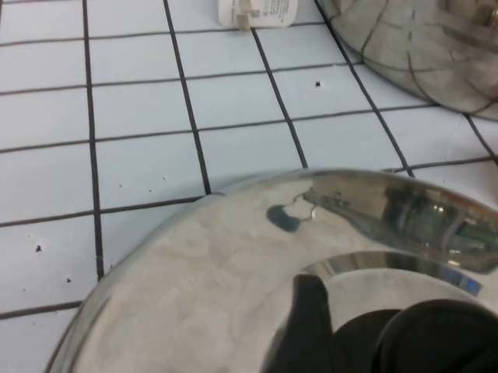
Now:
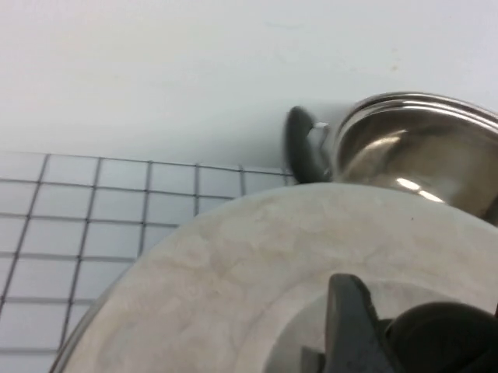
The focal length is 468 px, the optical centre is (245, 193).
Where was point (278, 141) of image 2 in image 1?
out of view
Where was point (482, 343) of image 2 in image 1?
on the gripper
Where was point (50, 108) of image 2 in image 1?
out of view
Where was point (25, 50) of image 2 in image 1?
out of view
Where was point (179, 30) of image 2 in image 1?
out of view
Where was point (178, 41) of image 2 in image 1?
out of view
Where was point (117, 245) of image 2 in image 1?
[50, 20]
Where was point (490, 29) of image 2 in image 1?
out of view
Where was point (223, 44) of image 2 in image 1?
out of view
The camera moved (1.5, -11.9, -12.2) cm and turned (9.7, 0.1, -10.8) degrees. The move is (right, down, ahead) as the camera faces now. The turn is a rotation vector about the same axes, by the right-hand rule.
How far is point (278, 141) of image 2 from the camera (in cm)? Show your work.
Same point in image 1: out of view, so can't triangulate
Estimated depth ≈ 51.8 cm
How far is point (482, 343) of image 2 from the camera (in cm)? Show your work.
Same point in image 1: it moves with the camera, so can't triangulate
Estimated depth ≈ 10.4 cm
